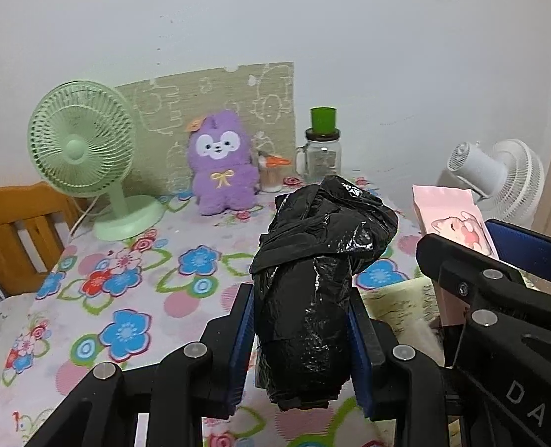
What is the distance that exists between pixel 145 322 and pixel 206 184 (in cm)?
31.1

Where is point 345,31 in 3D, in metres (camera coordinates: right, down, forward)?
(0.158, -0.448, 0.598)

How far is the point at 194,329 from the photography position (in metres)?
0.370

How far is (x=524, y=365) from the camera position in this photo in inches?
1.59

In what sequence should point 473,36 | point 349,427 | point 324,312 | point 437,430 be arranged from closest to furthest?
point 437,430, point 324,312, point 349,427, point 473,36

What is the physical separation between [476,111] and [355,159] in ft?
1.440

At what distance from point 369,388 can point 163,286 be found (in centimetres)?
42.7

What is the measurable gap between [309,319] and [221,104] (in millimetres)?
644

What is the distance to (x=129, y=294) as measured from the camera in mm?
431

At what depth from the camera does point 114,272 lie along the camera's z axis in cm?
47.6

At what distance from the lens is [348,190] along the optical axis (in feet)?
0.446

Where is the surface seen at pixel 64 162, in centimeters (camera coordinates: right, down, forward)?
(-36.3, -10.0, 42.4)

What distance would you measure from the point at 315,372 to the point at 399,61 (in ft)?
2.553

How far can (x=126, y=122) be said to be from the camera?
44.8 centimetres

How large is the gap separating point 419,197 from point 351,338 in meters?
0.083

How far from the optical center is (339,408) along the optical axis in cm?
26.3

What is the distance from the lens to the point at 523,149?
587 millimetres

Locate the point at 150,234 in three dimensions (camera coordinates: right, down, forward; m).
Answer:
(-0.250, 0.023, 0.576)

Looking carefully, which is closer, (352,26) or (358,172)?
(352,26)

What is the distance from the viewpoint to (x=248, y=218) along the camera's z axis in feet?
1.958

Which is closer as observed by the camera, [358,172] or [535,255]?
[535,255]

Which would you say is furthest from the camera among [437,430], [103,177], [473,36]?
[473,36]

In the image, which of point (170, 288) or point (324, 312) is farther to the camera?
point (170, 288)
